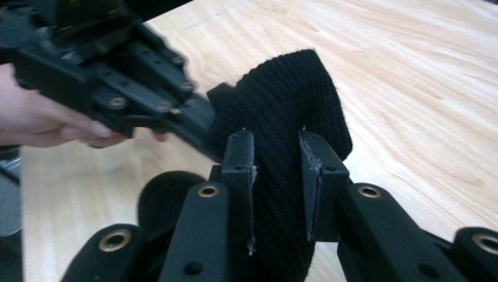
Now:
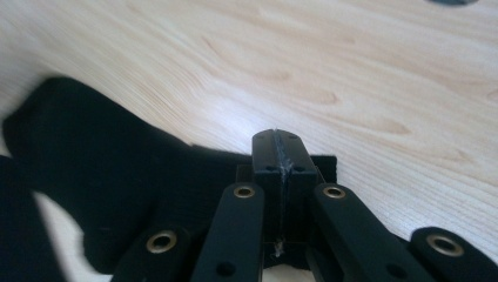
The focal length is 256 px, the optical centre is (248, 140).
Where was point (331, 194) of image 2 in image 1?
on the gripper
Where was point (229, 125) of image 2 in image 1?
[414, 216]
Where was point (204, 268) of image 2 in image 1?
on the gripper
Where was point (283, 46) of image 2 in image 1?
[471, 145]
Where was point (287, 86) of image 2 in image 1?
[477, 193]
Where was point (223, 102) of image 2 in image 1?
[406, 190]
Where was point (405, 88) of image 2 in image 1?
out of view
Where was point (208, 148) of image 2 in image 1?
hidden
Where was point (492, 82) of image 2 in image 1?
out of view
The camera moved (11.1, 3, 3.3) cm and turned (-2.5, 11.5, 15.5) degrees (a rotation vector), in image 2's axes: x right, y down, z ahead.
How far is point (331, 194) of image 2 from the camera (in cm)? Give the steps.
Same point in image 1: it moves with the camera, so can't triangulate
Depth by eye: about 7.5 cm
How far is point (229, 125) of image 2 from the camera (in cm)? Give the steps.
Same point in image 1: (414, 216)
Lens distortion: small
Corrected for the turn = (414, 216) rotated by (2.5, -11.5, -15.5) degrees = (359, 162)
Shift in x = 359 - 229 = 130 px
Pixels from centre = 359 - 248 = 111 px
Depth = (focal length * move right - pixels from centre * move ahead) / shift = (256 * 11.1 - 111 * 3.3) / 130 = (2841.6 - 366.3) / 130 = 2475.3 / 130 = 19.0 cm
